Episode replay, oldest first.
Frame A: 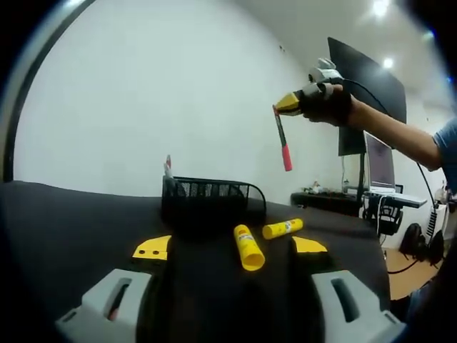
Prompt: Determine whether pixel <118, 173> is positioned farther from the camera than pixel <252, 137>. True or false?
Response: false

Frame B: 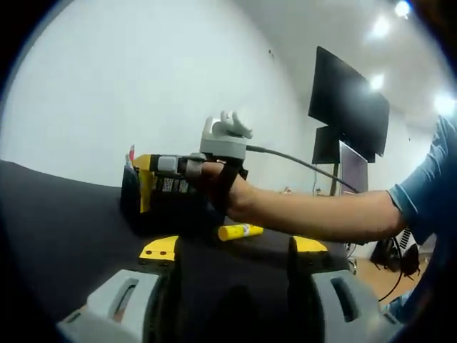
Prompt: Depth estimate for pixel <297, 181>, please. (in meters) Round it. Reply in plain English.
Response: The distance from the camera to pixel <297, 181> is 2.04 meters.

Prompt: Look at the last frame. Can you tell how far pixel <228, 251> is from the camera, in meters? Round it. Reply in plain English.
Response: Looking through the camera, pixel <228, 251> is about 0.23 meters away.

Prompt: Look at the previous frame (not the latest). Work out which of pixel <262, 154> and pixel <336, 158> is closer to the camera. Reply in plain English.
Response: Between pixel <262, 154> and pixel <336, 158>, the one that comes first in depth is pixel <262, 154>.

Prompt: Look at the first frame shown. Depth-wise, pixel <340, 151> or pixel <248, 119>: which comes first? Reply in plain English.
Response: When pixel <340, 151> and pixel <248, 119> are compared by distance to the camera, the closer is pixel <248, 119>.

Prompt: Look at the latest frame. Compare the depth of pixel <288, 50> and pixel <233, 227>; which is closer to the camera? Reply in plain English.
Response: Out of pixel <288, 50> and pixel <233, 227>, closest to the camera is pixel <233, 227>.

